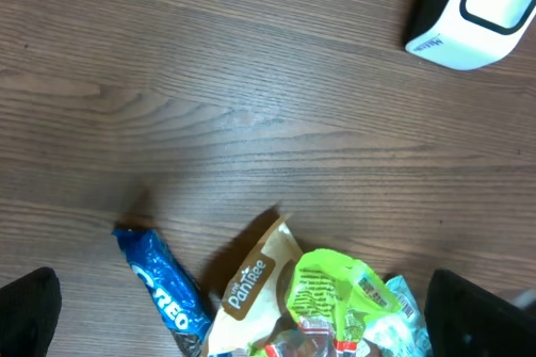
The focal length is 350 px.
**Is the packet at (168, 282) to the gripper's left or to its right?**
Left, judging by the image.

**Guess how far the green snack bag at (339, 297) is from the lens. Measure in inches.**
12.2 in from the camera.

**Side of the green snack bag at (339, 297) with respect to the end effector: left or right?**
It's right for the green snack bag at (339, 297).

**how far in front of the tool tip is the packet at (168, 282), along the approach
Measure in inches.**
6.9 in ahead.

**Point the gripper at the green snack bag at (339, 297): going by the camera picture, up or down?**
Shift down.

